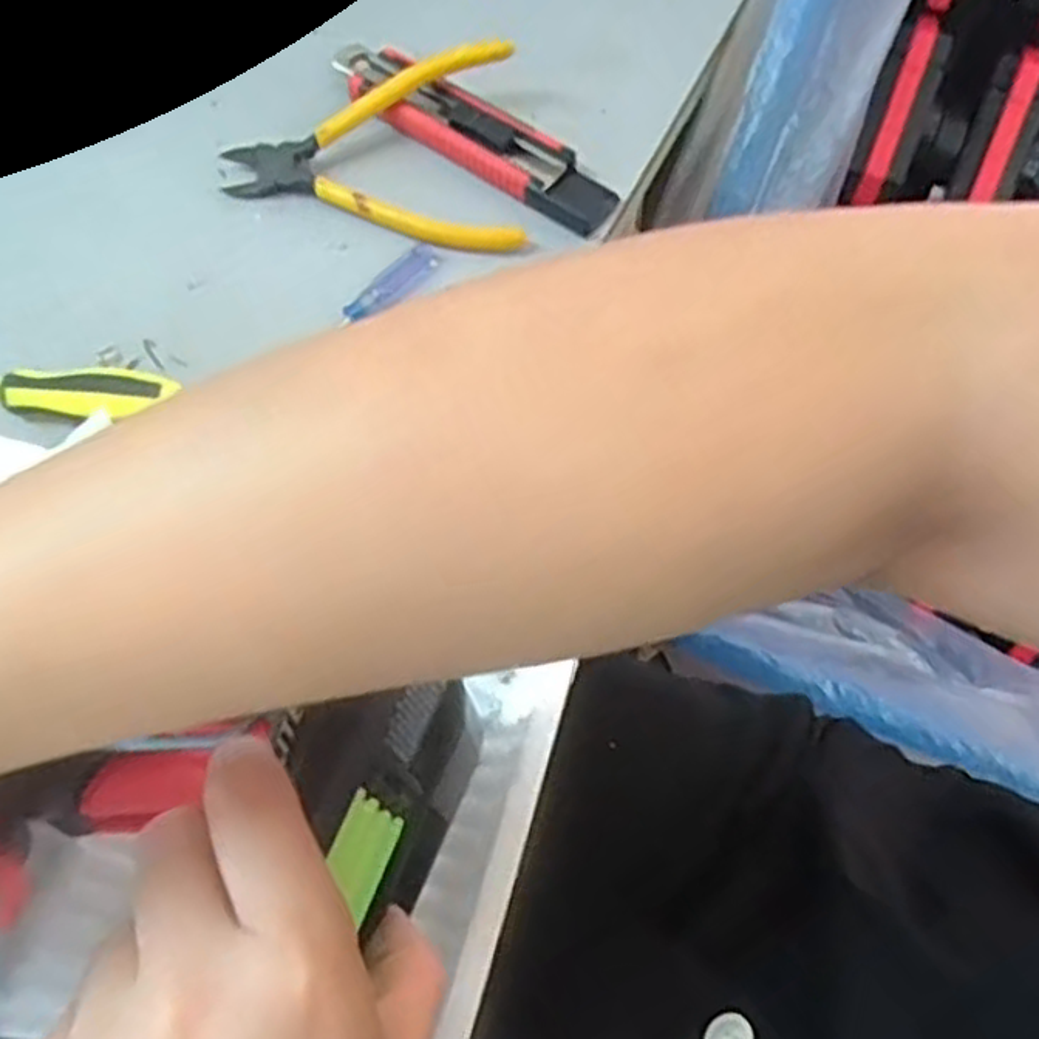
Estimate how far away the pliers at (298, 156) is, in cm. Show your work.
Edges: (223, 192), (512, 45)
True size across the line of sight ≈ 15.6 cm
Size in pixels = √((512 - 223)² + (192 - 45)²) = 324 px
Focal length ≈ 950 px
Depth = focal length × true size / size in pixels = 950 × 15.6 / 324 = 45.7 cm
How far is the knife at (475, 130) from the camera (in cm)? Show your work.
Edges: (336, 52), (613, 213)
True size across the line of sight ≈ 15.9 cm
Size in pixels = √((613 - 336)² + (213 - 52)²) = 320 px
Depth = focal length × true size / size in pixels = 950 × 15.9 / 320 = 47.2 cm
